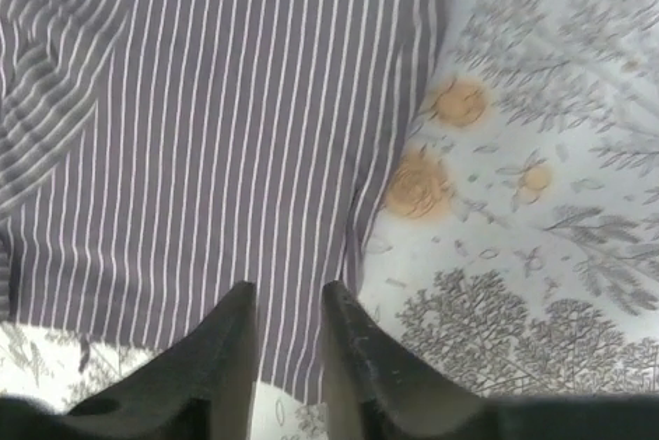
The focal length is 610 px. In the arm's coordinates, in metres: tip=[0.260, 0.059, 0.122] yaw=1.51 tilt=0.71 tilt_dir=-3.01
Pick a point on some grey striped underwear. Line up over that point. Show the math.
Grey striped underwear: pixel (86, 72)
Where the gripper would land: (337, 211)
Offset right in the picture ≈ -0.114 m
Offset up in the picture ≈ 0.061 m
Picture right, in the arm's axes = (cos(yaw), sin(yaw)) = (cos(1.51), sin(1.51)) = (0.061, 0.998)
Picture up, in the arm's axes = (-sin(yaw), cos(yaw)) = (-0.998, 0.061)
Move = offset right · picture right + offset up · picture up = -0.114 · (0.061, 0.998) + 0.061 · (-0.998, 0.061) = (-0.068, -0.110) m
Target = tip + move = (0.260, 0.059) + (-0.068, -0.110) = (0.192, -0.051) m
Distance to move = √((-0.068)² + (-0.110)²) = 0.129 m
Lined up before moving (within 0.02 m)? 0.129 ≥ 0.02, so no
